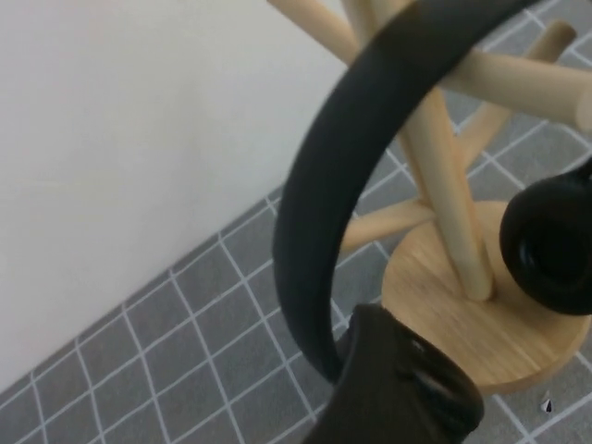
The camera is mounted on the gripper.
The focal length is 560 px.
what's the real distance pixel (448, 154) to the headband at (338, 194)
In cm, please.
Answer:
9.0 centimeters
Pixel (506, 261) from pixel (157, 65), distance (cm)?
Answer:
23.1 centimeters
At what distance from the camera does the headband at (338, 194) appear (cm)?
Answer:
14.2 centimeters
Find out if pixel (198, 55) is farther than 14 centimeters from the camera
Yes or no?
Answer:
yes
For this image, is the camera closer to pixel (564, 30) or not, when compared with pixel (542, 81)? Yes or no?
Answer:
no
From the camera's point of view, how much farther is pixel (157, 65) than pixel (506, 261) (cm)?
Answer:
4.9 centimeters
How far off is pixel (18, 228) from whoever took this picture (cm)?
Answer:
37.9 centimeters
Pixel (448, 154) is how far from the camera (cm)?
Answer:
21.6 centimeters
